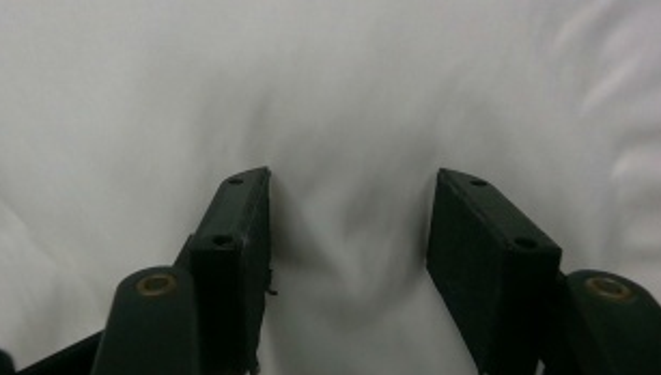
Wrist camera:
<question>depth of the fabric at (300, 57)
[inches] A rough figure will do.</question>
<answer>Looks like 6 inches.</answer>
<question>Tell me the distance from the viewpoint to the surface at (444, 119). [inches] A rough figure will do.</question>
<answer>Approximately 6 inches.</answer>
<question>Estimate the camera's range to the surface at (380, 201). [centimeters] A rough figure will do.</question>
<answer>The surface at (380, 201) sits about 14 centimeters away.</answer>
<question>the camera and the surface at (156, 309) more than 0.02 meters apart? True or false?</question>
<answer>true</answer>
